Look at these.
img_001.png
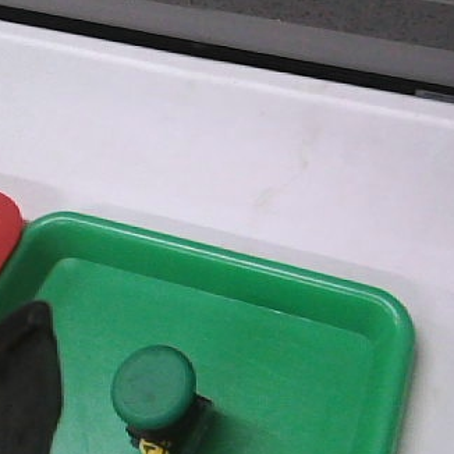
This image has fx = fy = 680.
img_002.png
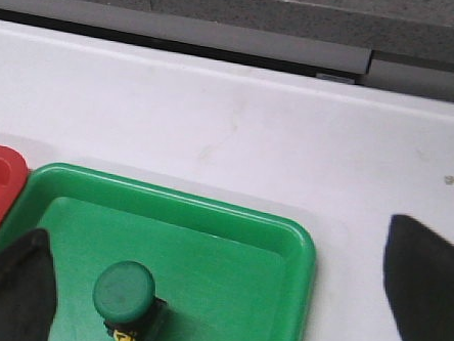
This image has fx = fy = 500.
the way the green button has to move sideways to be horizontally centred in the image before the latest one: right.
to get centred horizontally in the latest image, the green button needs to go right.
